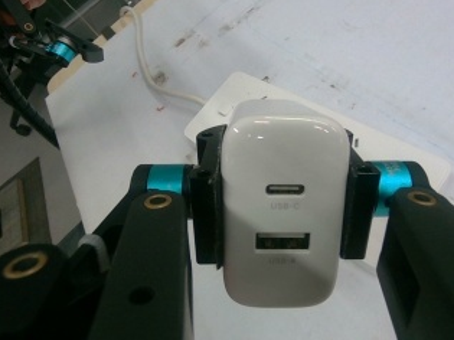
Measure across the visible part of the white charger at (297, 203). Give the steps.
Real span ≈ 3.4 cm
Opposite edges: (224, 203), (343, 203)
Span in pixels = 343 - 224 = 119 px
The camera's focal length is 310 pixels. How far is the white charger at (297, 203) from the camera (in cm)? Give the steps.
Distance = focal length * real span / span in pixels = 310 * 3.4 / 119 = 8.9 cm
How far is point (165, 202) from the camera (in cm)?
7.7
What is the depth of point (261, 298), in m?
0.097
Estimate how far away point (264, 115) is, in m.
0.085
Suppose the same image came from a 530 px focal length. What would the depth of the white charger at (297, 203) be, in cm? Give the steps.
Distance = focal length * real span / span in pixels = 530 * 3.4 / 119 = 15.1 cm
